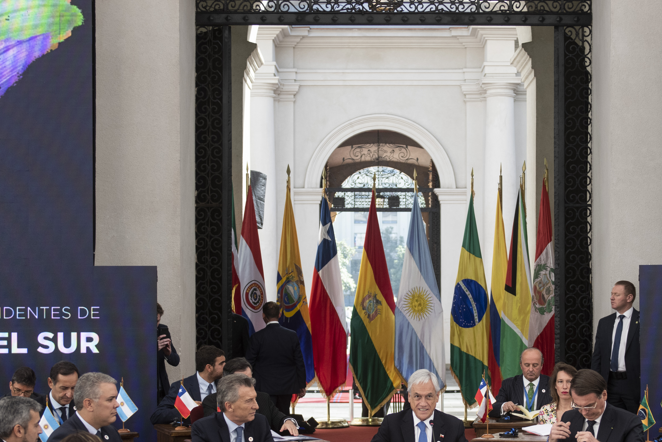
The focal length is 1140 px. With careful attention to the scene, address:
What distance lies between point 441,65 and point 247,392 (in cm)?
1435

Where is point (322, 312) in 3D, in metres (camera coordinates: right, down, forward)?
(-0.09, 1.02, 12.63)

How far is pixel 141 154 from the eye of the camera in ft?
27.8

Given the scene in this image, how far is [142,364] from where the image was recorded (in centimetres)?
750

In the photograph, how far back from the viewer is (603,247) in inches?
337

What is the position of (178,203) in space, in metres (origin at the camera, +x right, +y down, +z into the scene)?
(-1.11, -0.12, 8.43)

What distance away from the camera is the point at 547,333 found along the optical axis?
427 inches

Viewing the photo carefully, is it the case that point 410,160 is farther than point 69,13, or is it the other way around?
point 410,160

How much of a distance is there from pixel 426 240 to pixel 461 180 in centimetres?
581

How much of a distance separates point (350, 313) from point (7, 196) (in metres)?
12.4

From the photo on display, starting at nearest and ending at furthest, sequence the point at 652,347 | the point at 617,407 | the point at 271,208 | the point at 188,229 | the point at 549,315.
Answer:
1. the point at 617,407
2. the point at 652,347
3. the point at 188,229
4. the point at 549,315
5. the point at 271,208

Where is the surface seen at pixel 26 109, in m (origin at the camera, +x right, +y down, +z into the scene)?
(-2.02, -0.74, 7.75)

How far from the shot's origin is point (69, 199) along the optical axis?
7.66 metres

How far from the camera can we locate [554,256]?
10641 mm

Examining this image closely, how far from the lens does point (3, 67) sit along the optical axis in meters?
7.76

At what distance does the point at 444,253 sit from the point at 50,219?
11.4 metres

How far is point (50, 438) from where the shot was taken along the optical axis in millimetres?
5358

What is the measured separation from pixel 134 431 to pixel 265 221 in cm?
1069

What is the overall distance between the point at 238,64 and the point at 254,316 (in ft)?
18.7

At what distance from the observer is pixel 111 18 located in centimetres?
849

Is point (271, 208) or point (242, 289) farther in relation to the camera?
point (271, 208)

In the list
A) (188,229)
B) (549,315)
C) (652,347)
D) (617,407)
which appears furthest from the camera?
(549,315)

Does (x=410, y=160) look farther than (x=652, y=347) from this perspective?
Yes
